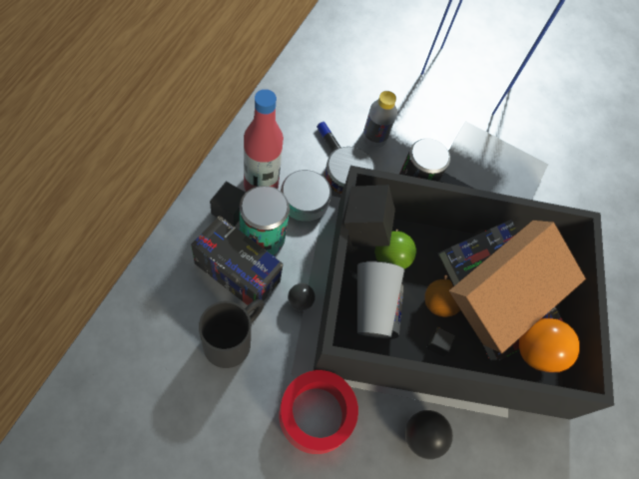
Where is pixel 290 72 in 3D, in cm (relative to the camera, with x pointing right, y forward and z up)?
(-5.6, 113.6, 32.0)

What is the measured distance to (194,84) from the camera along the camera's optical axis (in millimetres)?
1897

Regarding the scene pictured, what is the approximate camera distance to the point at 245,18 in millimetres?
2042

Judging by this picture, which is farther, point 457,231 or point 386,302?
point 457,231

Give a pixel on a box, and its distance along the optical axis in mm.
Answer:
(237, 261), 873 mm

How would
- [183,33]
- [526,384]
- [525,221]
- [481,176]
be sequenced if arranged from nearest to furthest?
[526,384] → [525,221] → [481,176] → [183,33]

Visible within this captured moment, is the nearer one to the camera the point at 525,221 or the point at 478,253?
the point at 478,253

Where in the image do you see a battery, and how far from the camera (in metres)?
[327,136], 1.061 metres

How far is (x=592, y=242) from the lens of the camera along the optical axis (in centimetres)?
91.3

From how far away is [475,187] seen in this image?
3.403 feet

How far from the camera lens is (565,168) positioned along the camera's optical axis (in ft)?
3.649

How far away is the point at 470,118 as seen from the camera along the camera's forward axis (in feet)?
3.734

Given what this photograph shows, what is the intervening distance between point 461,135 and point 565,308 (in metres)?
0.354

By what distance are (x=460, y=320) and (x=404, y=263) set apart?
0.488 ft

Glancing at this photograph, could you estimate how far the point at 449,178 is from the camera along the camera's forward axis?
1048 mm

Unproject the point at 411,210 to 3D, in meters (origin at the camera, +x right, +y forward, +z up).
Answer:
(0.153, 0.985, 0.049)

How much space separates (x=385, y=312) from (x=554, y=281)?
243 millimetres

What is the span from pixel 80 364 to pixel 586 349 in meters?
0.739

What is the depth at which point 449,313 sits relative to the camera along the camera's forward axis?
91.6 cm
